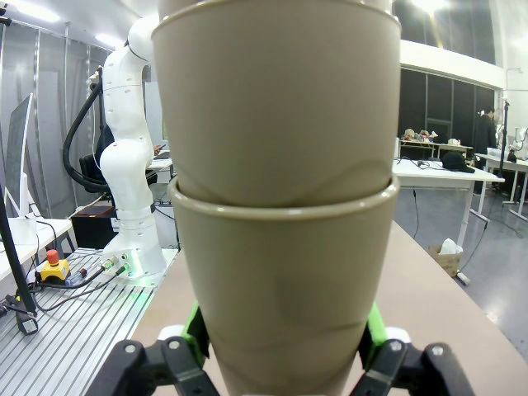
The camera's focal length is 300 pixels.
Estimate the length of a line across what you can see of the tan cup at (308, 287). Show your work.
True size ≈ 6.1 cm
Edge pixels: (193, 287), (376, 288)
Size in the image = √((376 − 193)² + (288 − 287)²) = 183 px
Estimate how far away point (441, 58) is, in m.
5.256
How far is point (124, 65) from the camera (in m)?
0.628
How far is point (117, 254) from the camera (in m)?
0.764
